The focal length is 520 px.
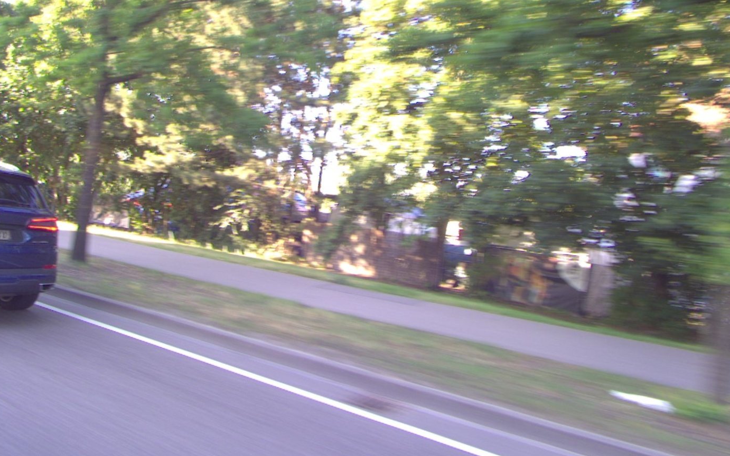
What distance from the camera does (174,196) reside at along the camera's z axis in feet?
74.0

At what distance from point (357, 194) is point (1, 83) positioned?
20.5 m

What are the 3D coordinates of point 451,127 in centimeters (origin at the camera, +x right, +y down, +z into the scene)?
(212, -240, 1305)

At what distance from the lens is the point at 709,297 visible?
15207mm

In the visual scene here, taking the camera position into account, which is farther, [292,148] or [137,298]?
[292,148]

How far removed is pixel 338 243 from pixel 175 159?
7811 mm

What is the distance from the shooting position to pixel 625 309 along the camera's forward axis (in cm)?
1518

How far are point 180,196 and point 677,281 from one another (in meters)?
18.7

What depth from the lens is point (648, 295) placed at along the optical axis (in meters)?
15.5

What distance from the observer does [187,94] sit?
31.0 ft

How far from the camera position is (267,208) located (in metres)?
22.6

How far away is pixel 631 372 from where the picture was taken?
7.11 meters

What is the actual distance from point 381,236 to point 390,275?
4.82 feet

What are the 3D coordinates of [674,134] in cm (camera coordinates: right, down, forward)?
(538, -156, 945)

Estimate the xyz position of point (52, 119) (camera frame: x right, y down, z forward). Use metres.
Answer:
(-14.81, -4.95, 23.82)

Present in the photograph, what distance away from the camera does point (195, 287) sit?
955 centimetres

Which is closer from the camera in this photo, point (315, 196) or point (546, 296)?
point (546, 296)

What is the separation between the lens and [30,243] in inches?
200

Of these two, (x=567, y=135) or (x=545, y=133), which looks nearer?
(x=567, y=135)

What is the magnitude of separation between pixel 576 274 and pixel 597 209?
7.09 meters

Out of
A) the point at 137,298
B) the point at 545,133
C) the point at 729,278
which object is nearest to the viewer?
the point at 729,278

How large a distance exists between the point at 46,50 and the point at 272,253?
46.7ft

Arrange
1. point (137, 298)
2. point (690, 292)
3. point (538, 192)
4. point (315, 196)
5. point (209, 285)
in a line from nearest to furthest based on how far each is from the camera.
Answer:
point (137, 298)
point (209, 285)
point (538, 192)
point (690, 292)
point (315, 196)
